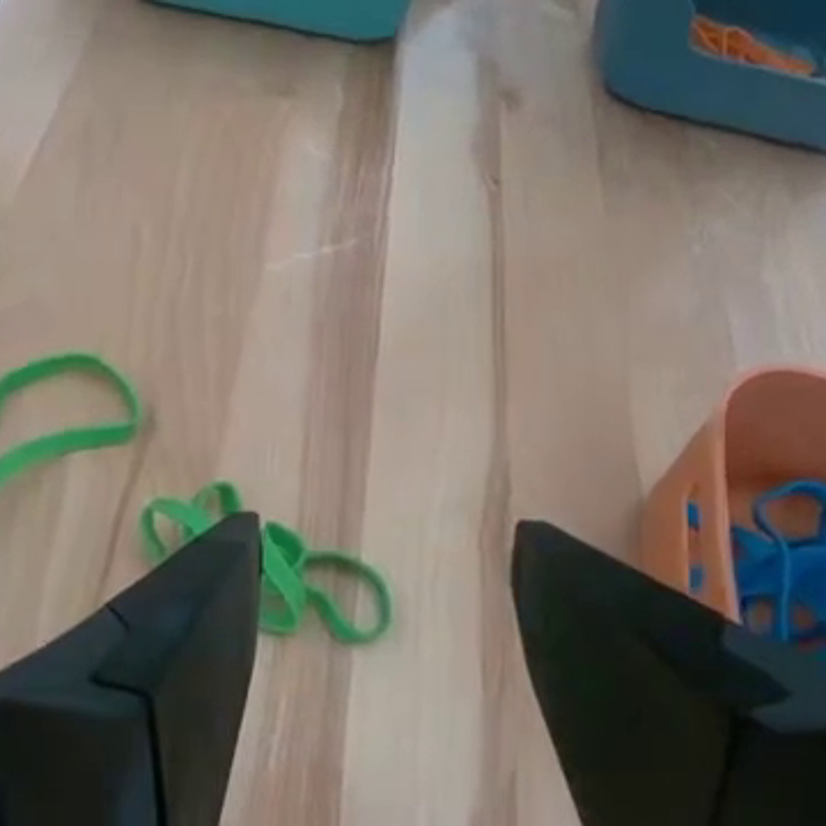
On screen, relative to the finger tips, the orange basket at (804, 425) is higher.
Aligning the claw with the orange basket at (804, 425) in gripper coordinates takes 132 mm to the right and 24 mm down.
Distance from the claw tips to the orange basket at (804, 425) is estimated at 172 mm.
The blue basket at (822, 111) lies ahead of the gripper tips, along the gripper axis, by 269 mm.
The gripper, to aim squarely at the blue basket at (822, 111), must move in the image up.
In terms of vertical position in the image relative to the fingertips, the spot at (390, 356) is further up.
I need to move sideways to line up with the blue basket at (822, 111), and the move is 218 mm to the right.
